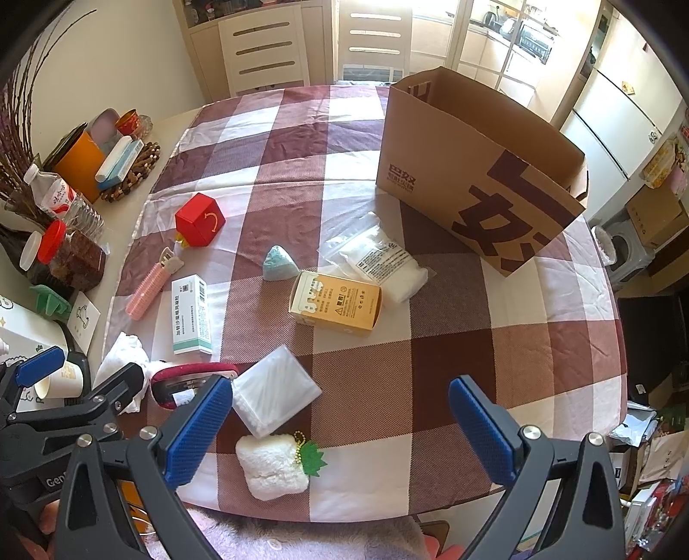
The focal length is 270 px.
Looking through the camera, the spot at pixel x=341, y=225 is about 0.326m away.
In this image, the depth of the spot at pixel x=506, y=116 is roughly 0.230m.
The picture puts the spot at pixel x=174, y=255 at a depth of 0.314m.
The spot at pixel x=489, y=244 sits 0.278m from the camera.
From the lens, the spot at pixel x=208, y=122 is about 0.430m away.
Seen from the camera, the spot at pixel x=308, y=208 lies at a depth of 0.336m.
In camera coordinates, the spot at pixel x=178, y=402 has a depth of 0.217m.
